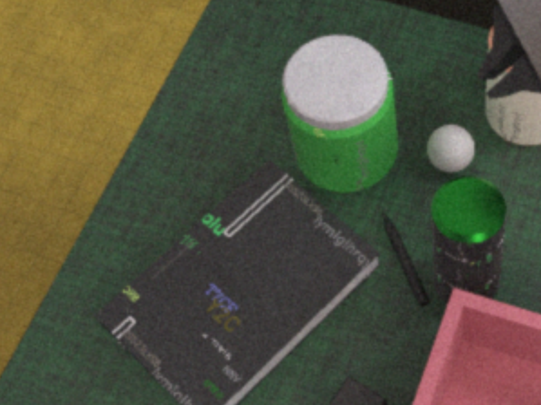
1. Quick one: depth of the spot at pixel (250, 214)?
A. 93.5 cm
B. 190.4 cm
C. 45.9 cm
A. 93.5 cm
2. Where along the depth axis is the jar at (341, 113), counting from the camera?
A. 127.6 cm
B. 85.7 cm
B. 85.7 cm
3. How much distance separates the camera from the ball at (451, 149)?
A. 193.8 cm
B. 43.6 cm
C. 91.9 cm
C. 91.9 cm
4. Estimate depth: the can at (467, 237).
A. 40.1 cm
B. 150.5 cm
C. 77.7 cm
C. 77.7 cm
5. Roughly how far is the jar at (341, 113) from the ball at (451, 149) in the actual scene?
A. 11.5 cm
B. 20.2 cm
A. 11.5 cm
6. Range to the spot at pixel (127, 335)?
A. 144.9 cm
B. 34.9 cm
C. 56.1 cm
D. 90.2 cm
D. 90.2 cm
